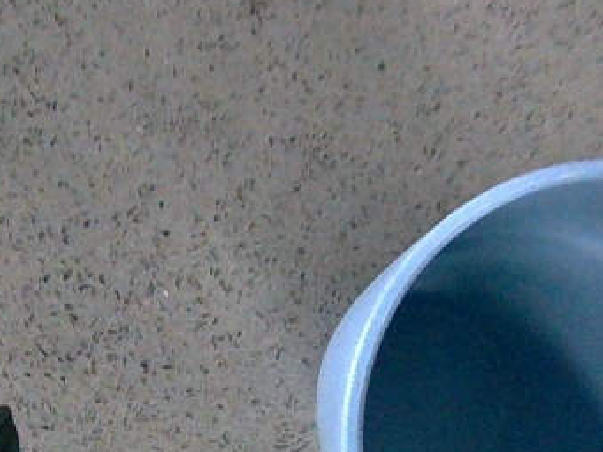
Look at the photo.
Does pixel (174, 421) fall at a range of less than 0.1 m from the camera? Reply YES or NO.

NO

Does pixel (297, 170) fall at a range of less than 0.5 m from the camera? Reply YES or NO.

YES

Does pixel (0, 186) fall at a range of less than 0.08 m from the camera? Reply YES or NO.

NO

